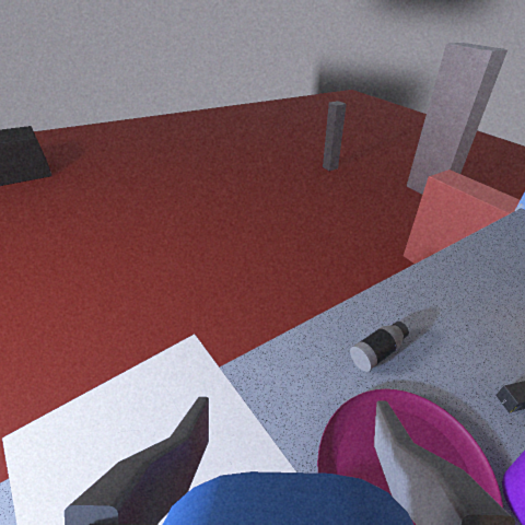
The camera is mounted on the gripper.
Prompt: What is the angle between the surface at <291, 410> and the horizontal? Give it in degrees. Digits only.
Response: 0

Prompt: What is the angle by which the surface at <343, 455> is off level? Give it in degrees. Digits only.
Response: 0

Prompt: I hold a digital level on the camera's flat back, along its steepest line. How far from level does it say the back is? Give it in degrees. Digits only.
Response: 50

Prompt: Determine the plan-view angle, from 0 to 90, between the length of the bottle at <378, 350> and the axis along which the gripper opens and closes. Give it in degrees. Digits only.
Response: 38

